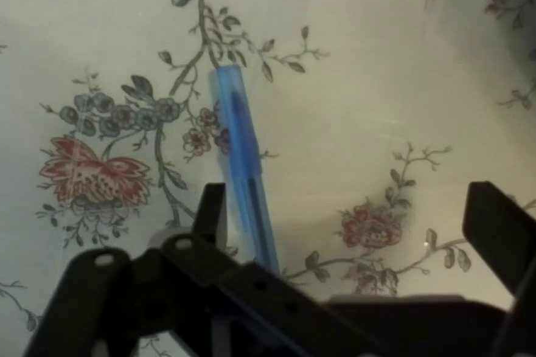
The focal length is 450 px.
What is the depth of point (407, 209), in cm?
18.7
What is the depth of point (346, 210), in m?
0.183
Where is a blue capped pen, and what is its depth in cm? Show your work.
Position in the image: (241, 144)
Edges: (231, 173), (261, 168)
Span in pixels = √((261 − 231)² + (173 − 168)²) = 30 px
True span ≈ 1.2 cm
Depth = focal length × true span / span in pixels = 450 × 1.2 / 30 = 18.0 cm
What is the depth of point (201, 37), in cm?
15.8
